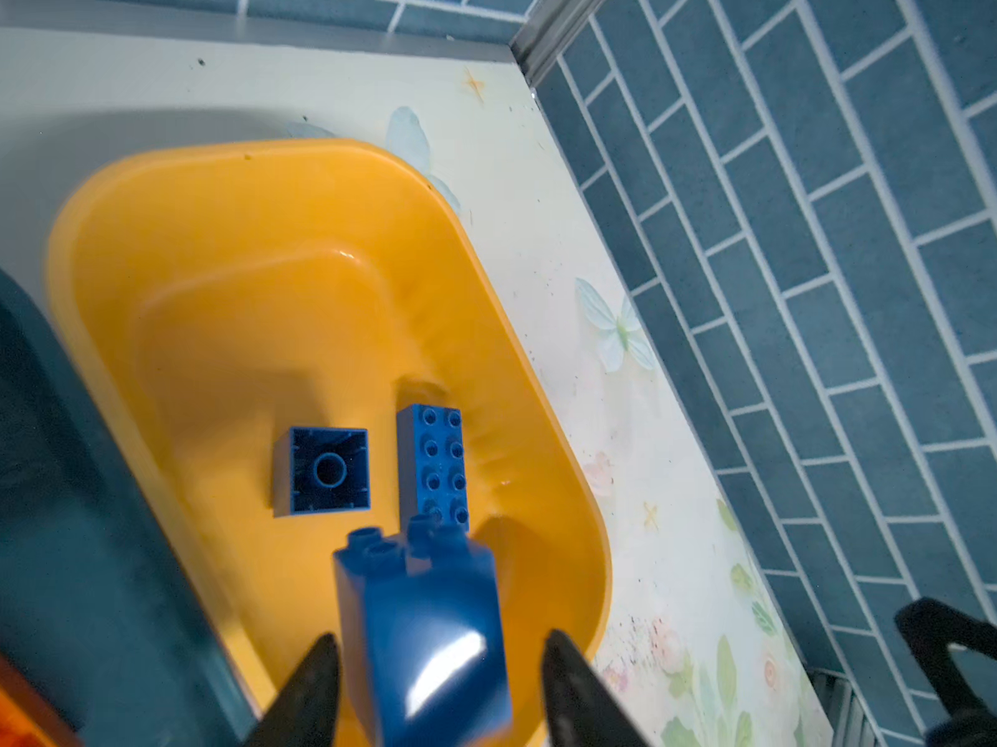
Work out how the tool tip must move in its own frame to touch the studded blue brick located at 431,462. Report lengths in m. 0.001 m left, 0.032 m down and 0.117 m forward.
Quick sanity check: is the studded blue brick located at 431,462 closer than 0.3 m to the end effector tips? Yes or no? Yes.
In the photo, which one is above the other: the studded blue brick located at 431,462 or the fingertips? The studded blue brick located at 431,462.
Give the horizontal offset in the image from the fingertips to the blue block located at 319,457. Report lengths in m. 0.046 m left.
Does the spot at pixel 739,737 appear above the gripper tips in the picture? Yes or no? No.
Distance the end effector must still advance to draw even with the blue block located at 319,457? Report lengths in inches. 3.2 in.
